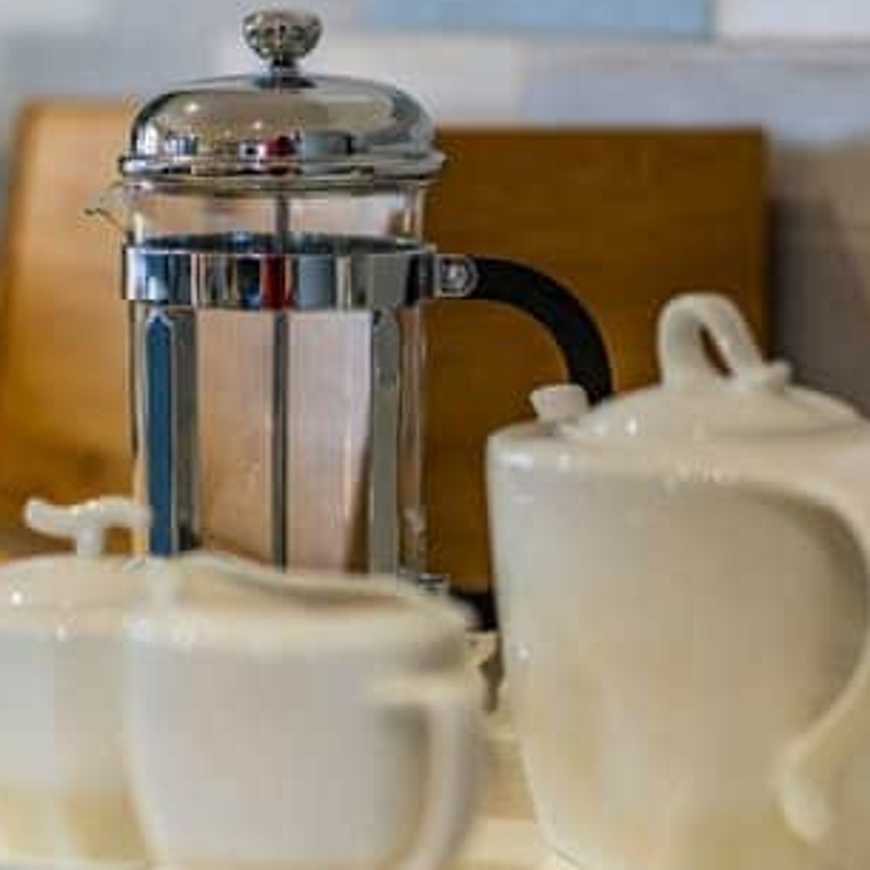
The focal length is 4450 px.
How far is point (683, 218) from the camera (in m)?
1.700
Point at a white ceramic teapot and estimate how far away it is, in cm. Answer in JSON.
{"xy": [717, 614], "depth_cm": 120.2}
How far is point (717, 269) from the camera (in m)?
1.709
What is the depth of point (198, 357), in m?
1.381
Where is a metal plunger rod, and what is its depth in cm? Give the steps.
Position in the image: (280, 412)
Opposite edges: (278, 563), (283, 195)
Span in the image = √((283 − 278)² + (563 − 195)²) = 368 px
True span ≈ 11.5 cm
Distance from the camera = focal length × true span ÷ span in the image = 4450 × 11.5 ÷ 368 = 139.1 cm
